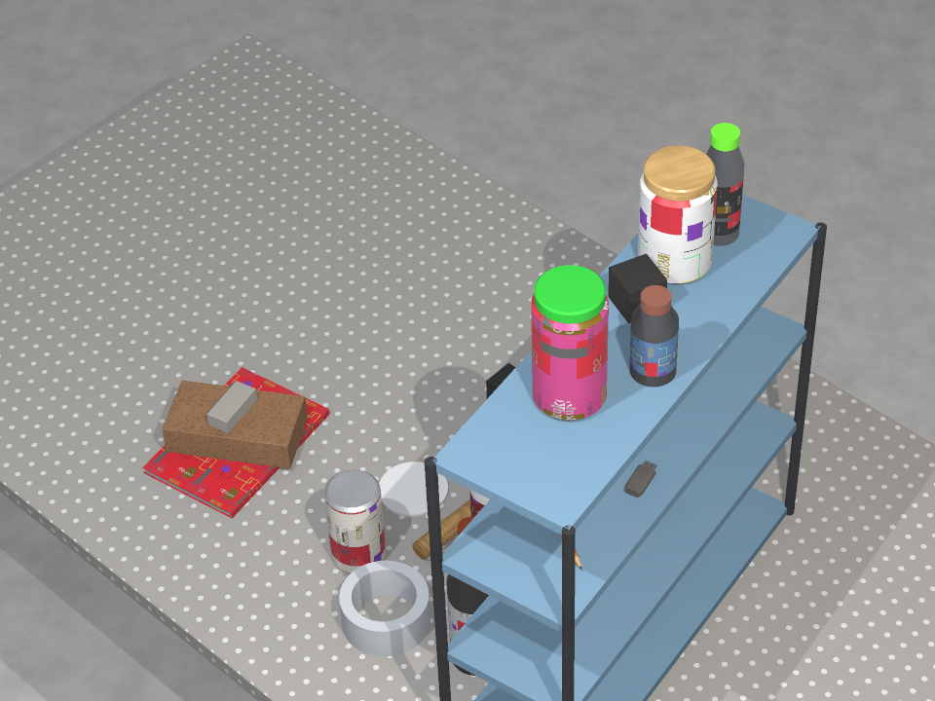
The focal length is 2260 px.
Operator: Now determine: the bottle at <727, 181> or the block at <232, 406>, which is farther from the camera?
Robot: The block
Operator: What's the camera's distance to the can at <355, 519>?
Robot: 2.64 m
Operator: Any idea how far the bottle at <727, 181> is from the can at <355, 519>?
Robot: 0.62 m
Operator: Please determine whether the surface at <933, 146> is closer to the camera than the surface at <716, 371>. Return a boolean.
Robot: False
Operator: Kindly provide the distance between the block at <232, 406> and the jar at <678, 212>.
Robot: 0.75 m
